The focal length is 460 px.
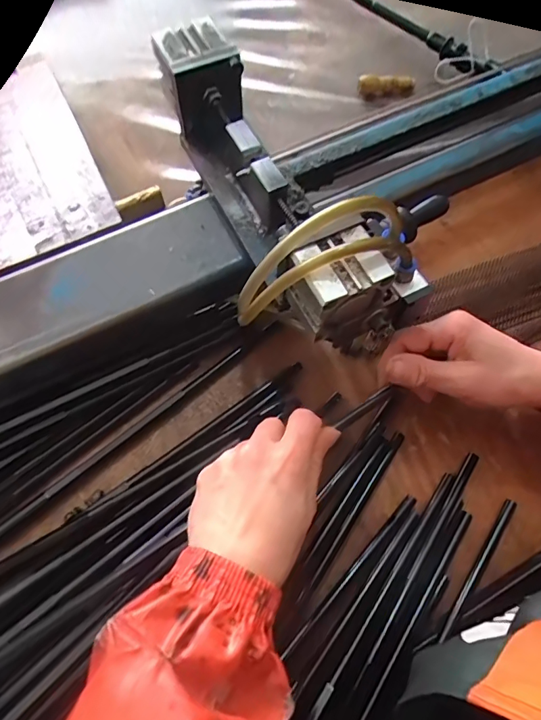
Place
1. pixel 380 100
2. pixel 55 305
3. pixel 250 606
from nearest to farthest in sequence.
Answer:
pixel 250 606
pixel 55 305
pixel 380 100

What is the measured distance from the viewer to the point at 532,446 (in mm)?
374

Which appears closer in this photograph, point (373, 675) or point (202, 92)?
point (373, 675)

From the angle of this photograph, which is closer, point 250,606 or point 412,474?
point 250,606

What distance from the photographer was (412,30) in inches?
21.33

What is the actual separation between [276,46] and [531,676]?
0.658m

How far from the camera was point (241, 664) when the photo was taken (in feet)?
0.715

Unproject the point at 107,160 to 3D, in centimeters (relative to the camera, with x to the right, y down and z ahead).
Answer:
(-18.3, -22.4, 52.1)

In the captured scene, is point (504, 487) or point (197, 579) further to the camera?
point (504, 487)

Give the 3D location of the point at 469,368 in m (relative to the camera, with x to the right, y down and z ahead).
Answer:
(0.136, 0.006, 0.317)

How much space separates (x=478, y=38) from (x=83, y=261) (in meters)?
0.466

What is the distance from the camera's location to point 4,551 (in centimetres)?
35.5

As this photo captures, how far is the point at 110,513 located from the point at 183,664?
16.1 centimetres

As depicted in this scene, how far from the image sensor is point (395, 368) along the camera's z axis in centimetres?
32.6

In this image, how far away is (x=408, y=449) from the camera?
38.8 cm

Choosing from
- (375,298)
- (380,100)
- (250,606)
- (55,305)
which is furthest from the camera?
(380,100)

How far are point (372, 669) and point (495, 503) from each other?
15.5 cm

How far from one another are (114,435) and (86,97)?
408 millimetres

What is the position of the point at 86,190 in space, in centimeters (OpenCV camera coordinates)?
(-16.1, -14.9, 40.8)

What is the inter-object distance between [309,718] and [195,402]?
241mm

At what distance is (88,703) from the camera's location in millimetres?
194

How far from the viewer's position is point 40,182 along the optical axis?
424 mm

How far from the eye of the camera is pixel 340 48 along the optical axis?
0.583 meters
